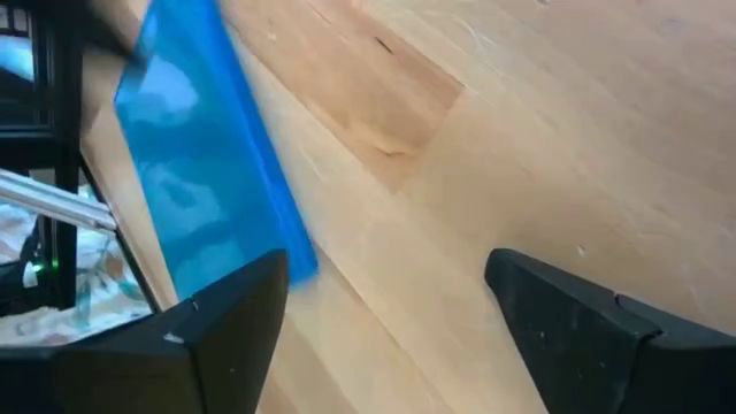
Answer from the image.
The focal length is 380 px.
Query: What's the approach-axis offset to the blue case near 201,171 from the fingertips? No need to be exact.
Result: The blue case near 201,171: 3in.
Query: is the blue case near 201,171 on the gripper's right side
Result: no
